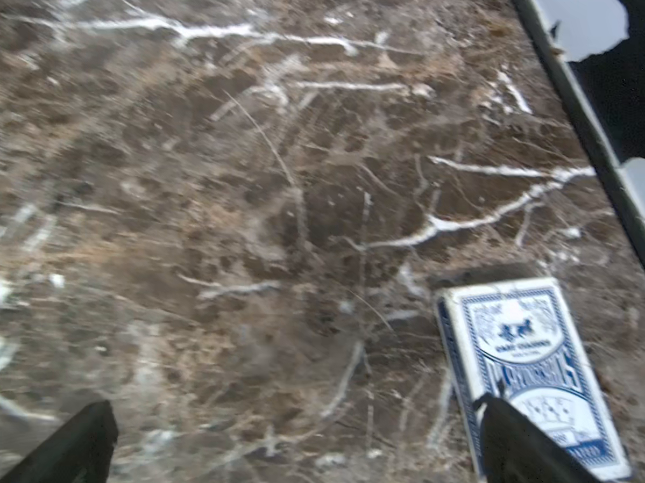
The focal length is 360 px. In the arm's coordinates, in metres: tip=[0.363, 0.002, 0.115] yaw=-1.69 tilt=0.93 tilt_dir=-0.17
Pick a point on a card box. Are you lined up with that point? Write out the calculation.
Card box: pixel (527, 372)
Where the gripper would land if lowered straight down: (276, 412)
Offset right in the image ≈ 0.130 m
Offset up in the image ≈ 0.020 m
Image right, in the arm's axes = (cos(yaw), sin(yaw)) = (cos(-1.69), sin(-1.69)) = (-0.119, -0.993)
Image up, in the arm's axes = (-sin(yaw), cos(yaw)) = (0.993, -0.119)
Move = offset right · image right + offset up · image up = 0.130 · (-0.119, -0.993) + 0.020 · (0.993, -0.119) = (0.004, -0.131) m
Target = tip + move = (0.363, 0.002) + (0.004, -0.131) = (0.367, -0.129) m
Distance to move = √(0.004² + (-0.131)²) = 0.131 m
Lined up (within 0.02 m)? 0.131 ≥ 0.02, so no
